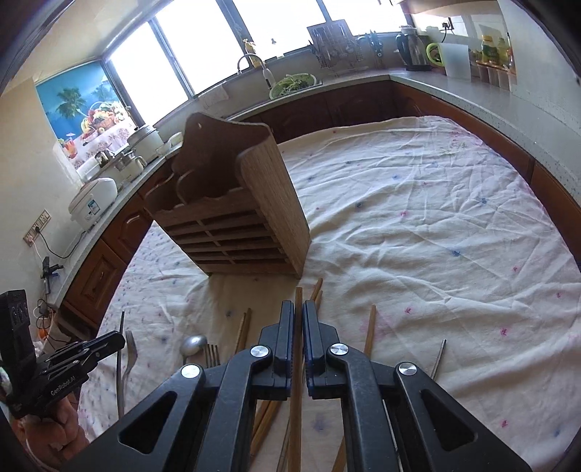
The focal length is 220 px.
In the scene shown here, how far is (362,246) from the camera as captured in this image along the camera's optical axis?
23.4cm

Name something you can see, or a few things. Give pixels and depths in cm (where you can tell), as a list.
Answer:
- wooden chopstick [298,296]
- metal chopstick [438,357]: 13.2 cm

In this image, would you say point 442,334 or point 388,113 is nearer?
point 442,334

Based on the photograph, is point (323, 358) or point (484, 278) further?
point (484, 278)

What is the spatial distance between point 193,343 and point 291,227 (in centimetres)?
17.1

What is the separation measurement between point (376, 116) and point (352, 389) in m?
1.242

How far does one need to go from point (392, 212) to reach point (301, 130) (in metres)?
1.028

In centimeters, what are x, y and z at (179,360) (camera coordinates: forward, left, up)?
(21.2, 13.5, -13.0)

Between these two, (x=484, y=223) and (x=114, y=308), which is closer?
(x=484, y=223)

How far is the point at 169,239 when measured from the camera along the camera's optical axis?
419 millimetres

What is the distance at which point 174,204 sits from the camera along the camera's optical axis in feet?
0.762

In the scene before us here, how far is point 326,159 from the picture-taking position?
39.2 centimetres

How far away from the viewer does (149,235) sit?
488mm

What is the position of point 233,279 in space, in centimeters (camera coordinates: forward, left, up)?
(27.0, 7.7, -3.8)

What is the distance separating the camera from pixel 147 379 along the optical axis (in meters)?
0.203

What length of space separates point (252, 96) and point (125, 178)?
3.621 feet

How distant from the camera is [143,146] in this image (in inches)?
51.26

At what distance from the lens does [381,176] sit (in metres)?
0.303
